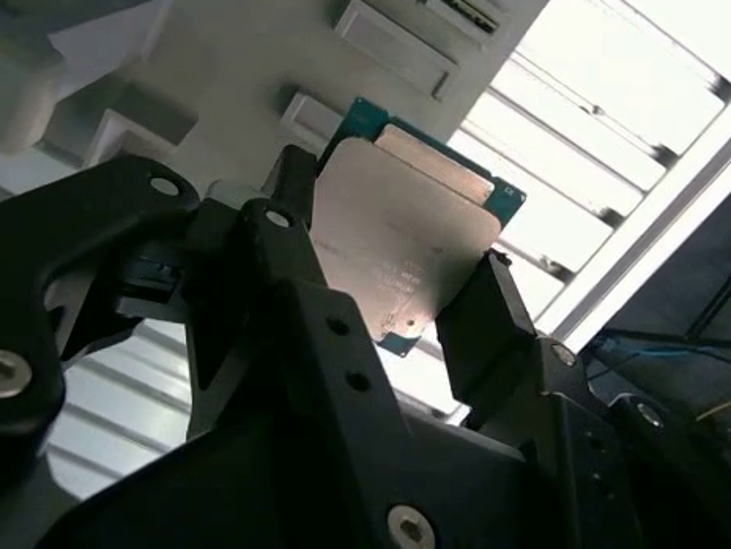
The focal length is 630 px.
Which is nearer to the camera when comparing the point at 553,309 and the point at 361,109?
the point at 361,109

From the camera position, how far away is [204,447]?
0.232 feet

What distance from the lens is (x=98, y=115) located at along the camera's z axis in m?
0.30

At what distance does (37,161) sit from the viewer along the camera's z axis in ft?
1.02

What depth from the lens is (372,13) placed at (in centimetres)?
26.3

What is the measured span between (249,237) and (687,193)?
11.57 inches

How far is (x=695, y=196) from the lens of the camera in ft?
1.07

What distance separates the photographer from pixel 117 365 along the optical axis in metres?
0.37

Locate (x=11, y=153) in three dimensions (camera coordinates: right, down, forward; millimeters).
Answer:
(-96, -33, 165)

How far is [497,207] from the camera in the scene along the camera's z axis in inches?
5.47

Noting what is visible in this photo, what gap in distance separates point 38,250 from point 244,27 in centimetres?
22.6

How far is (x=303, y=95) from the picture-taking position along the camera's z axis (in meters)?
0.28

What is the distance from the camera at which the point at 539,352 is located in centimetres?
11.9

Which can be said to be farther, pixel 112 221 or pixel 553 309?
pixel 553 309

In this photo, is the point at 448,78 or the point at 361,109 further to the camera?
the point at 448,78

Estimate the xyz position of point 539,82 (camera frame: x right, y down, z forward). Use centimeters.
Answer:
(8.3, -9.2, 29.8)

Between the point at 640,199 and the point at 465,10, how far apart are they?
145mm

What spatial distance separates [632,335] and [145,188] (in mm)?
1336

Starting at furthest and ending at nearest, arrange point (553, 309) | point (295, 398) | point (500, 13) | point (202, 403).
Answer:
point (553, 309)
point (500, 13)
point (202, 403)
point (295, 398)

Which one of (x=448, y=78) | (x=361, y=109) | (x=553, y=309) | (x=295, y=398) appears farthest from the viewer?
(x=553, y=309)

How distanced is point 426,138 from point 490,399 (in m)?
0.06

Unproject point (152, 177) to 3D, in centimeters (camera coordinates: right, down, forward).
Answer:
(-3.7, -1.7, 10.5)

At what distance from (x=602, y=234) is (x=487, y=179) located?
8.82 inches
